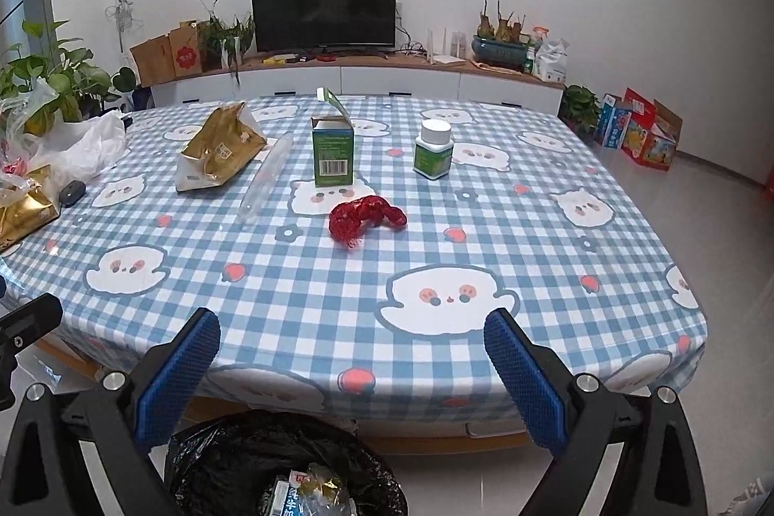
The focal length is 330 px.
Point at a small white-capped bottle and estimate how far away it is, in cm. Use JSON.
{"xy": [433, 149], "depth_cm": 39.0}
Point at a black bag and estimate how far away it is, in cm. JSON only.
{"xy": [218, 467], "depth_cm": 33.4}
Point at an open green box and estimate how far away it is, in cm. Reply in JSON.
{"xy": [333, 155], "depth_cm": 37.9}
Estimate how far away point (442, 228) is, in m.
0.346
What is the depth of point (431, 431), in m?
0.395
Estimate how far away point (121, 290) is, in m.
0.274
